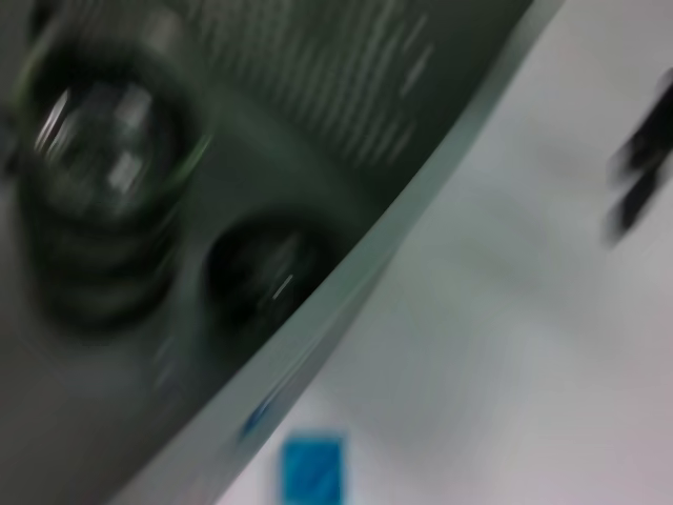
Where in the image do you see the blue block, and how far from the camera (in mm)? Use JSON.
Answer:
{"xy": [312, 469], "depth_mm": 320}

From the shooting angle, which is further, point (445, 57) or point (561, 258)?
point (561, 258)

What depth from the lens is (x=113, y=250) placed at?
28.9 cm

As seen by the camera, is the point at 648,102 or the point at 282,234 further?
the point at 648,102

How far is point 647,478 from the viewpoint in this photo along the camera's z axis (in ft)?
1.20

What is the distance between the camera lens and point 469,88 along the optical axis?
0.34 m

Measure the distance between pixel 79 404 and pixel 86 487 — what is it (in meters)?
0.04

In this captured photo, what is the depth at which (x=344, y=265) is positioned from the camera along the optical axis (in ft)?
0.67

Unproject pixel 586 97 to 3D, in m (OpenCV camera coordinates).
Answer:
(0.212, -0.132, 0.534)

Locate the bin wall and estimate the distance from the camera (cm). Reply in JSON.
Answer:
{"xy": [347, 274], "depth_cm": 20.2}

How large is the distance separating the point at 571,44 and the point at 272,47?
0.985 ft

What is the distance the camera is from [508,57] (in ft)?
0.80

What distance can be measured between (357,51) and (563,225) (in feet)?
0.64

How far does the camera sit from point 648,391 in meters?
0.40

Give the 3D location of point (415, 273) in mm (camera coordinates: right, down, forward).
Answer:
(55, 10, 406)

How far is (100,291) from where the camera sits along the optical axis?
31.1 centimetres

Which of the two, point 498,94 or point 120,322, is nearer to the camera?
point 498,94

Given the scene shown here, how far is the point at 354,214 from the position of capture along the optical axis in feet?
1.38

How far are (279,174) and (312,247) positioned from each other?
0.406 ft
